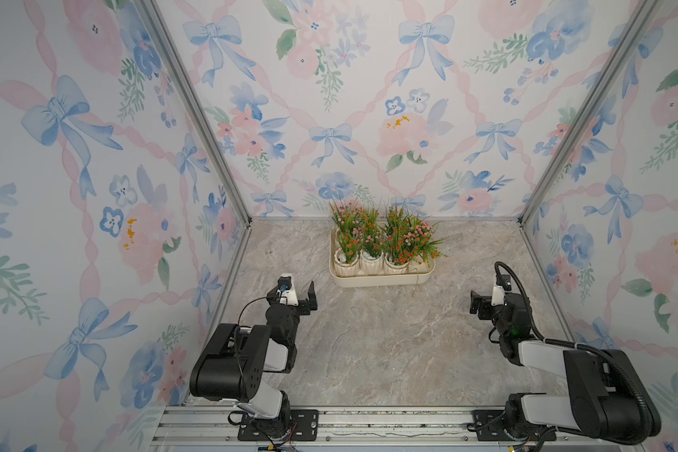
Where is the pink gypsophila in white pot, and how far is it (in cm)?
(346, 218), 100.1 cm
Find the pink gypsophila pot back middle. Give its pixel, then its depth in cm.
(372, 252), 101.7 cm
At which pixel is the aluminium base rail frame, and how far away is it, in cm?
(445, 435), 74.9 cm
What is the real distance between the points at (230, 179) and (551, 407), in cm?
116.6
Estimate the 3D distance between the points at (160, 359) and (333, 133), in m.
0.829
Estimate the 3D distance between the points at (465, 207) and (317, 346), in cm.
81.1
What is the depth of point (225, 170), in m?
1.053
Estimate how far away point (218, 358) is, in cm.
48.1
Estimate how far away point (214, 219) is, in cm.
103.2
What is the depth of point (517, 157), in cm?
104.7
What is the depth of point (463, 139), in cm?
100.3
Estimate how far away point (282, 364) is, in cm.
66.8
